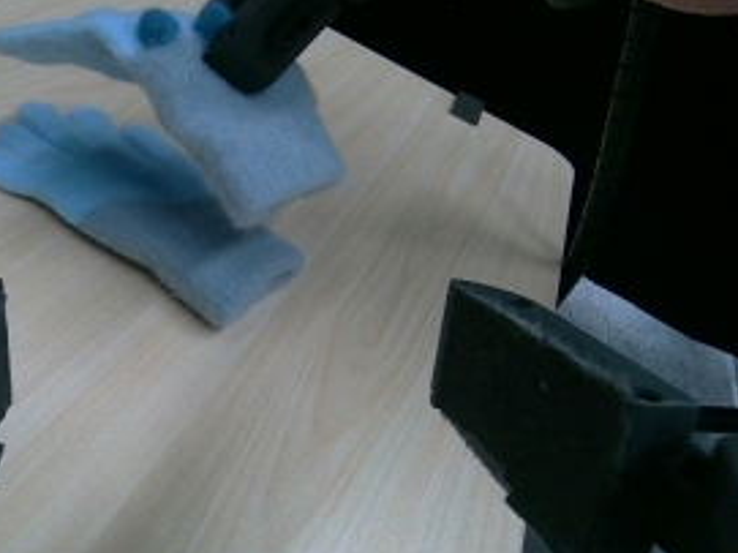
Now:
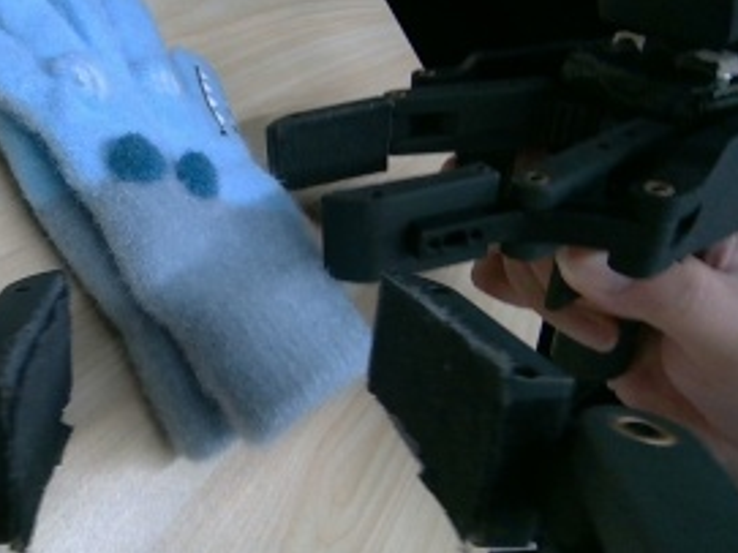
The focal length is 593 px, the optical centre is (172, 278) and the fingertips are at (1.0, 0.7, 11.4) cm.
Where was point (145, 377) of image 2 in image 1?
[174, 286]
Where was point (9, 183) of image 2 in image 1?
[60, 224]
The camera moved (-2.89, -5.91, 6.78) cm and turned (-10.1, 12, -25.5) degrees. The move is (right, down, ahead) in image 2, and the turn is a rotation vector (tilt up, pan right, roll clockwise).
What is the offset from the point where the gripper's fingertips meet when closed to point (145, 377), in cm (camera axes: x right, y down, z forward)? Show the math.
In image 1: (174, 286)
Lens distortion: small
Corrected for the turn = (174, 286) rotated by (10.1, -12, 25.5) degrees = (71, 155)
Shift in y = 155 - 377 = -222 px
Pixels from centre = 155 - 278 = -123 px
Depth = (focal length × move down - pixels from centre × move ahead) / shift = (593 × (-5.91) - (-123) × 6.78) / (-222) = (-3504.63 - (-833.94)) / (-222) = -2670.69 / (-222) = 12.0 cm
Right of the camera = (x - centre x) × depth / focal length = (145 - 172) × 12.0 / 593 = -0.5 cm
Down from the camera = (y - centre y) × depth / focal length = (377 - 278) × 12.0 / 593 = 2.0 cm
Offset = (right, down, depth) - fingertips = (-0.5, 2.0, 12.0) - (1.0, 0.7, 11.4) = (-1.5, 1.3, 0.6) cm
Between the fingers? maybe
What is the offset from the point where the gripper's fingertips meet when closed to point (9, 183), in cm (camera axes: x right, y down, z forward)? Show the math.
In image 1: (60, 224)
Lens distortion: small
Corrected for the turn = (60, 224) rotated by (10.1, -12, 25.5) degrees = (-16, 35)
Shift in y = 35 - 183 = -148 px
Pixels from centre = 35 - 278 = -243 px
Depth = (focal length × move down - pixels from centre × move ahead) / shift = (593 × (-5.91) - (-243) × 6.78) / (-148) = (-3504.63 - (-1647.54)) / (-148) = -1857.09 / (-148) = 12.5 cm
Right of the camera = (x - centre x) × depth / focal length = (9 - 172) × 12.5 / 593 = -3.4 cm
Down from the camera = (y - centre y) × depth / focal length = (183 - 278) × 12.5 / 593 = -2.0 cm
Offset = (right, down, depth) - fingertips = (-3.4, -2.0, 12.5) - (1.0, 0.7, 11.4) = (-4.4, -2.7, 1.1) cm
Between the fingers? no
